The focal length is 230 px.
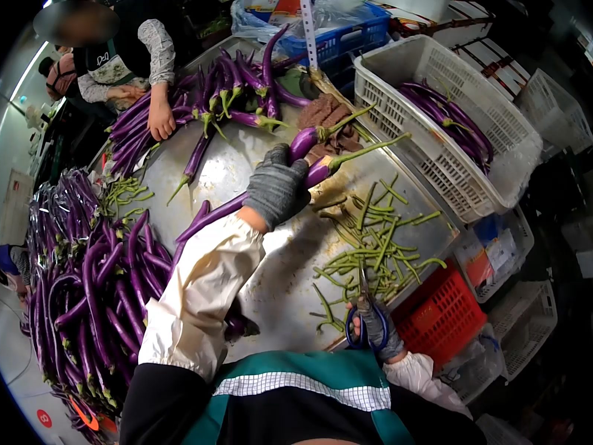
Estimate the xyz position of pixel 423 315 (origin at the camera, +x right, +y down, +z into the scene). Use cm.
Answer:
(41.0, 30.7, 61.5)

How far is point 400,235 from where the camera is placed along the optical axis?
461mm

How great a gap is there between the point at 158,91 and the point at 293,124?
1.455 ft

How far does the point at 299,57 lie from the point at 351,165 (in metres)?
0.37

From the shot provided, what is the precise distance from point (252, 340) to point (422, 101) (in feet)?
3.14

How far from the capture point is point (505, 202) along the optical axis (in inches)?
14.70

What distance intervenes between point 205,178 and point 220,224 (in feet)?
1.00

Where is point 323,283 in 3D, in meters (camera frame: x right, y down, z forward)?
(0.056, 0.128, 0.466)

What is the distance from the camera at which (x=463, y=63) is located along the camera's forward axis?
0.49 m

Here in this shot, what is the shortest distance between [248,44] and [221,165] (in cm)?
52.8

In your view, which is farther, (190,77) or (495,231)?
(495,231)

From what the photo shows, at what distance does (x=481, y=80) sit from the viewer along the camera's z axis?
0.47 m

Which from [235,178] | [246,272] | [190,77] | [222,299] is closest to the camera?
[222,299]

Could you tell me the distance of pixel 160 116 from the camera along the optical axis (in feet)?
1.79

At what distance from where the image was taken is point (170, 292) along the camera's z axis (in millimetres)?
286

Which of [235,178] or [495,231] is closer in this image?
[235,178]

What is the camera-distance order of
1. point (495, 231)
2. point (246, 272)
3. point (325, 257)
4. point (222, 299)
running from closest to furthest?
point (222, 299), point (246, 272), point (325, 257), point (495, 231)

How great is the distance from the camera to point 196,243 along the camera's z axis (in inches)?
12.09

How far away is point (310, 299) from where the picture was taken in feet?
1.52

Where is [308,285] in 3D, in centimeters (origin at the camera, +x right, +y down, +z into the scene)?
(2.4, 13.4, 46.9)

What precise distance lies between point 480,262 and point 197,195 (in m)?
1.25

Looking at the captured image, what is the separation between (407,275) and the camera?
43.3 centimetres
